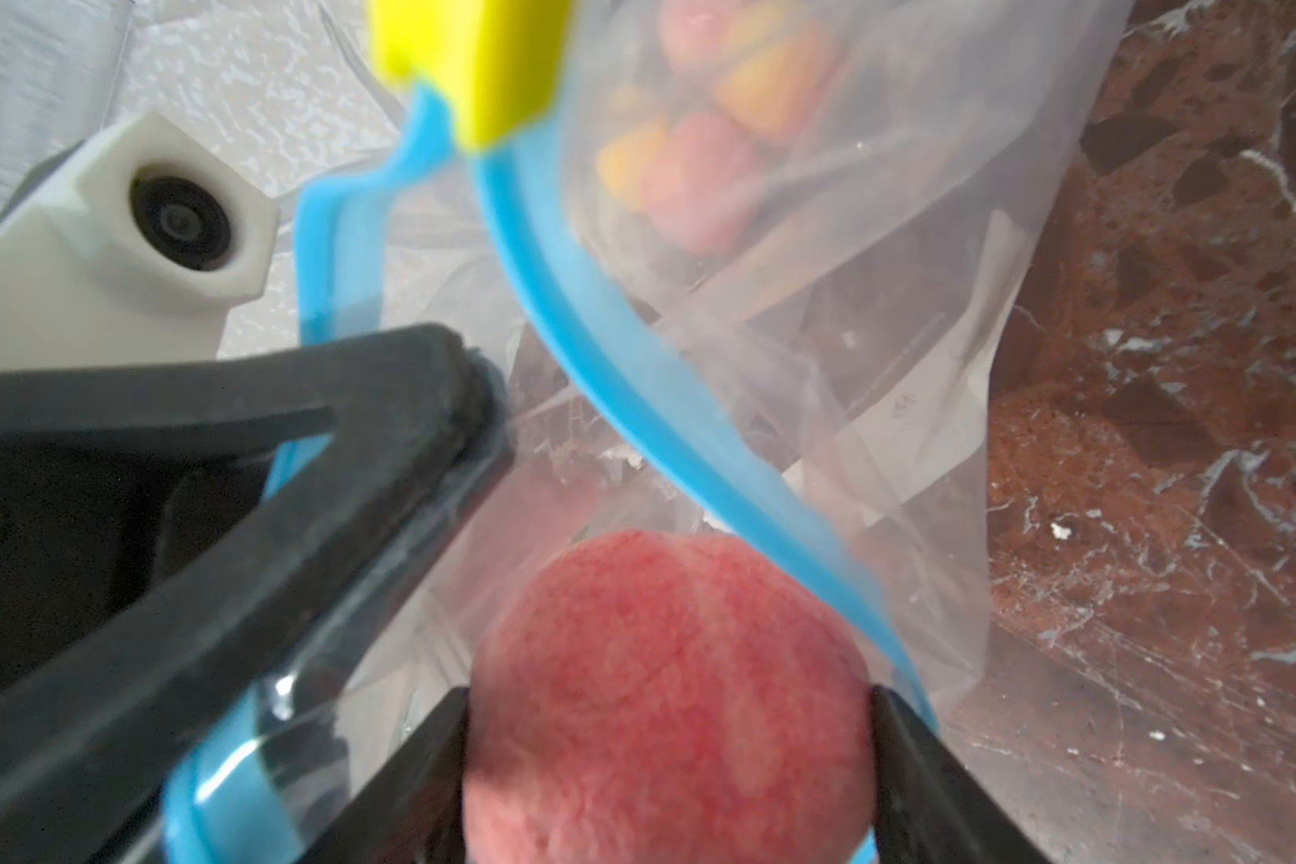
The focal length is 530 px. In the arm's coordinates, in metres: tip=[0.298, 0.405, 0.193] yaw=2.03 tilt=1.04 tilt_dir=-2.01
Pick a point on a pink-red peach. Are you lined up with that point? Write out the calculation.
Pink-red peach: pixel (664, 706)
Going straight down, the gripper lands at: (669, 709)
Error right in the picture ≈ 0.016 m
Error up in the picture ≈ 0.005 m
Picture right, in the arm's axes = (cos(yaw), sin(yaw)) = (cos(2.03), sin(2.03)) = (-0.443, 0.896)
Picture up, in the arm's axes = (-sin(yaw), cos(yaw)) = (-0.896, -0.443)
Move = error right × picture right + error up × picture up = 0.016 × (-0.443, 0.896) + 0.005 × (-0.896, -0.443) = (-0.012, 0.012) m
Goal = tip + move = (0.298, 0.405) + (-0.012, 0.012) = (0.286, 0.417) m
Distance to move = √((-0.012)² + 0.012²) = 0.017 m
Lined up (within 0.02 m)? 0.017 < 0.02, so yes
